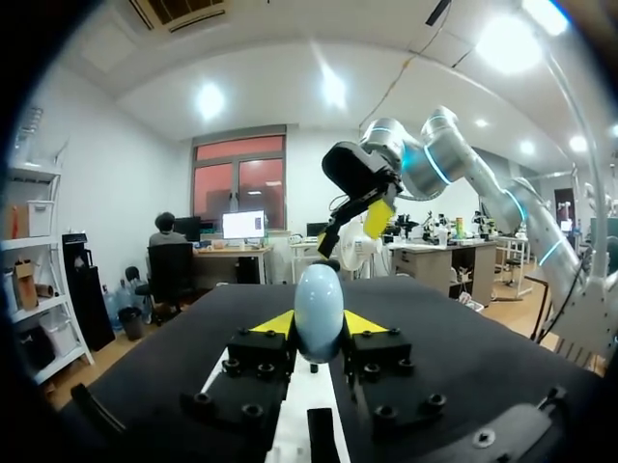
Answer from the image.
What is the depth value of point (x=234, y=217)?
233 cm.

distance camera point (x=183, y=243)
144 cm.

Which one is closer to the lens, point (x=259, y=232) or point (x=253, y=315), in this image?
Point (x=253, y=315).

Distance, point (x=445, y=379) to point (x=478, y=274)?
179 cm.

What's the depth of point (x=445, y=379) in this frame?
17 cm.

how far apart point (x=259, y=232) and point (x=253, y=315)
202 cm.

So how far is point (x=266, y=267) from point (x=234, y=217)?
73 cm.

